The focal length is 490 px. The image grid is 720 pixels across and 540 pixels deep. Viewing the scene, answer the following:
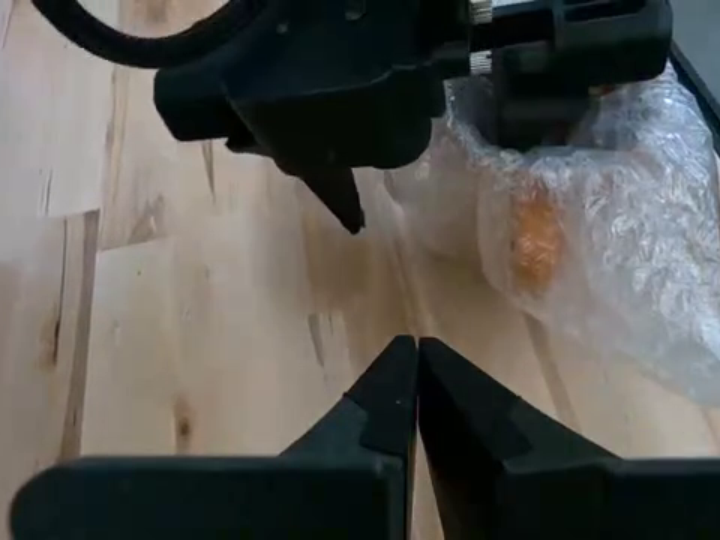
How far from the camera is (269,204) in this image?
0.940 feet

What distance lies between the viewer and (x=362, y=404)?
0.071 m

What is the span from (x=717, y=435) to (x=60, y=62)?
0.469 metres

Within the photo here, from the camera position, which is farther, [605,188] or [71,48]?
[71,48]

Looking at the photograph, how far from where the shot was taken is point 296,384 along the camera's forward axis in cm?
23.6

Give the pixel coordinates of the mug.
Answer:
(537, 239)

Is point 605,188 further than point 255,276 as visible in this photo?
No

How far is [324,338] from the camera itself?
24.5cm

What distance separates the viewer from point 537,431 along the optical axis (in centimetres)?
6.4

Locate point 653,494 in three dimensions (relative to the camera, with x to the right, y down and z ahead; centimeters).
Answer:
(2.1, 1.6, 3.4)

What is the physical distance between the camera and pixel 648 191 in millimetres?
158

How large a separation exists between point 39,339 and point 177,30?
245 mm

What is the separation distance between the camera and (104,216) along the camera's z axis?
11.57 inches

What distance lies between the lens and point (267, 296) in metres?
0.259

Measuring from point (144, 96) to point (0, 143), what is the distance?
9.9cm

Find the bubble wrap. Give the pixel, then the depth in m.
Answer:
[612, 225], 0.157 m

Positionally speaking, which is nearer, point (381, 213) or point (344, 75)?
point (344, 75)

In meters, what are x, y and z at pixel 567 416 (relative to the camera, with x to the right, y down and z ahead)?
(0.094, 0.066, 0.216)

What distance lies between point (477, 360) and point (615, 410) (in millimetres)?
65
